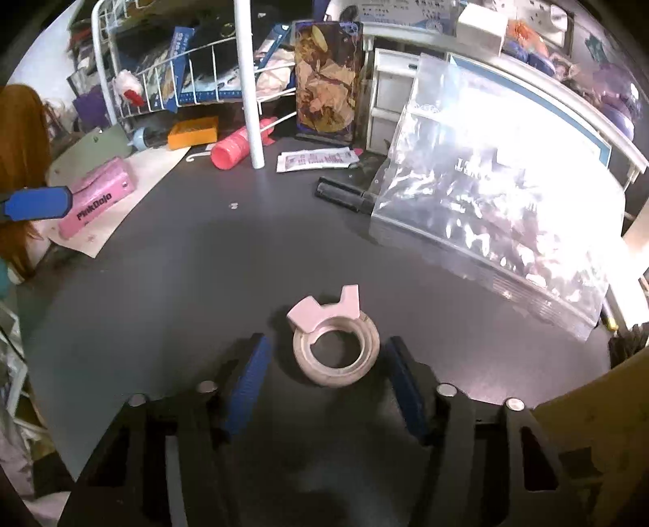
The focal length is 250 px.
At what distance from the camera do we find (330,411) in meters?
0.11

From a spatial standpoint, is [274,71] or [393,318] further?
[274,71]

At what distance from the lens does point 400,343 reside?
0.11 meters

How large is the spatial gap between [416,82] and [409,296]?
0.16m

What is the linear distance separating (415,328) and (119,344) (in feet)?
0.63

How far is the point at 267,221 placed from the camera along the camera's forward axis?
187mm

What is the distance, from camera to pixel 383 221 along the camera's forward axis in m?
0.16

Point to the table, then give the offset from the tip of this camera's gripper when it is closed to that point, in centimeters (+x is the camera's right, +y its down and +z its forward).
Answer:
[182,276], offset (-10.0, -3.7, 2.6)

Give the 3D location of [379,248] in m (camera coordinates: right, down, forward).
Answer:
(0.038, -0.019, 0.171)

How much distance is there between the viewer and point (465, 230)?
15.0 centimetres

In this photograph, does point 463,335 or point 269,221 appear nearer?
point 463,335

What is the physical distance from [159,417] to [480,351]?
0.16 m

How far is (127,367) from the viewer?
4.47 inches

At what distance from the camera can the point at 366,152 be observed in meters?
0.26

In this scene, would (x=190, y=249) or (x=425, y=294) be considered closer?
(x=425, y=294)

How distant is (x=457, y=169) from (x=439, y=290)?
0.279 feet

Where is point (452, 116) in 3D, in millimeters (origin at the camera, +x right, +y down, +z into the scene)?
(95, -117, 138)

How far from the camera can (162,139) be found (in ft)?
0.96

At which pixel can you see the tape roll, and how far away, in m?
(336, 351), 0.128 m
